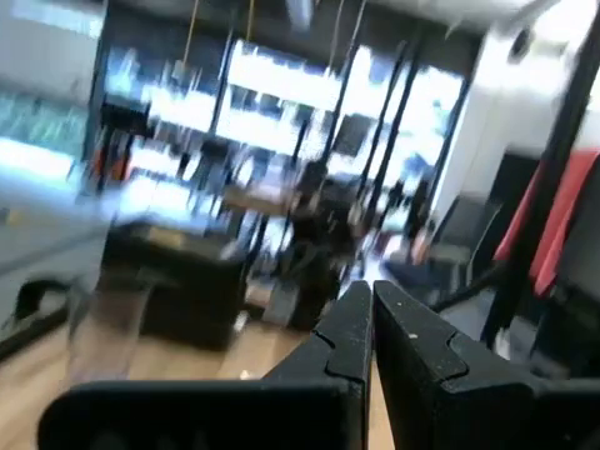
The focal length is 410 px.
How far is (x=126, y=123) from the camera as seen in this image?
4053 mm

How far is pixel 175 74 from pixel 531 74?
3.43m

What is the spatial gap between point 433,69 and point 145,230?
3845 millimetres

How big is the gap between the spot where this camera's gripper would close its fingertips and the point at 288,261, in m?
0.54

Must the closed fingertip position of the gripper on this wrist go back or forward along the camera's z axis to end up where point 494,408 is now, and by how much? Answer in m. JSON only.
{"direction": "back", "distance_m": 0.068}

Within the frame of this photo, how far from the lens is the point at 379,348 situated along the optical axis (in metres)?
0.09

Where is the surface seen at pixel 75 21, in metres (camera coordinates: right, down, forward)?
(-2.098, -1.909, 3.976)

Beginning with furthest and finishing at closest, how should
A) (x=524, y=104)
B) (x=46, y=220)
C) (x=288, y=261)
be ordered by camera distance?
(x=524, y=104)
(x=46, y=220)
(x=288, y=261)

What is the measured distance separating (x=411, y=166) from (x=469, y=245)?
1.60m

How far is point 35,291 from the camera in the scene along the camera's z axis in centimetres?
65.7

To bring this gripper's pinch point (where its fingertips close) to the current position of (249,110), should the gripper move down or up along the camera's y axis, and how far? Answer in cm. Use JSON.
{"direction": "up", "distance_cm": 113.3}

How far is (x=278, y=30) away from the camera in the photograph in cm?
388.9

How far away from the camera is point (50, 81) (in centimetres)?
409.1

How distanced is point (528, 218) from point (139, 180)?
395.5 cm

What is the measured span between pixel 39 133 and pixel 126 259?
434.3 centimetres

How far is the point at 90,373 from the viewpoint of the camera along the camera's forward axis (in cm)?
47.0

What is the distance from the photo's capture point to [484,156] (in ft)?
12.68

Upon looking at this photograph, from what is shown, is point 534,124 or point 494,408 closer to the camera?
point 494,408

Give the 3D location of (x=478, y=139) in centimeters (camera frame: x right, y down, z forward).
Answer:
(175.7, -84.4, 385.6)

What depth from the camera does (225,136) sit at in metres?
4.05

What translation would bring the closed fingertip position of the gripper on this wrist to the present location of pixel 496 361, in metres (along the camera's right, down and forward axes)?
(0.011, 0.001, -0.048)

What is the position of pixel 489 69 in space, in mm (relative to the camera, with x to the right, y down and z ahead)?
(1832, -1506, 3769)

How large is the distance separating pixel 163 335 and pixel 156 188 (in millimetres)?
3652

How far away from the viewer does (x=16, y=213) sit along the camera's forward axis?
3.27 meters

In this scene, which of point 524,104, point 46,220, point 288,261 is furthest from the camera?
point 524,104

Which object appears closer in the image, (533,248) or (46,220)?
(533,248)

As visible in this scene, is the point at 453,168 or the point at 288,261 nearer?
the point at 288,261
